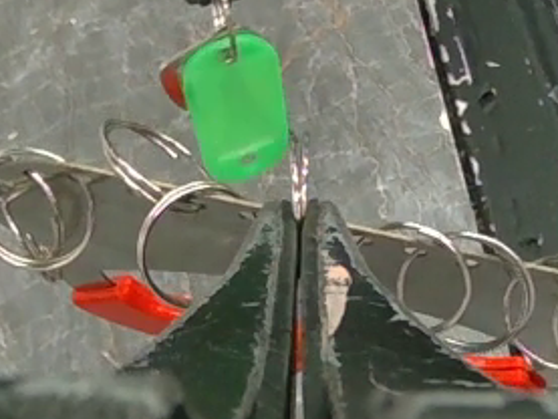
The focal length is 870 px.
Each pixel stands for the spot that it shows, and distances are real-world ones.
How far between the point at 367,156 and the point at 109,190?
0.887ft

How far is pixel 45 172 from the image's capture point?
15.0cm

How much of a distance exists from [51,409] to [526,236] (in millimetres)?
356

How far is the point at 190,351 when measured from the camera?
8.9 centimetres

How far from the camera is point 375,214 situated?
0.394 m

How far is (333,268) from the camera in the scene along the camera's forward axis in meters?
0.114

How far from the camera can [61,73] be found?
48.0 cm

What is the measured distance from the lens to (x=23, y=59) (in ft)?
1.616

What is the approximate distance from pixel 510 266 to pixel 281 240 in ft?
0.154

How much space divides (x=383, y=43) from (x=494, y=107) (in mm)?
70

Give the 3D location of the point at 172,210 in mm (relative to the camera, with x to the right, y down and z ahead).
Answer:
(-18, 0, 151)

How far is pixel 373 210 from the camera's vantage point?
396 millimetres

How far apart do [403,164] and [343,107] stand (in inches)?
1.78

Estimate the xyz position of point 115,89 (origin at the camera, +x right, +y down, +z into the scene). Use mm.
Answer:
(-87, -65, 465)

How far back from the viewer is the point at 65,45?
0.490m

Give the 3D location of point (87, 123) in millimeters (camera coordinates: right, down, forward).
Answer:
(-100, -46, 458)

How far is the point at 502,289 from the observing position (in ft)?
0.507
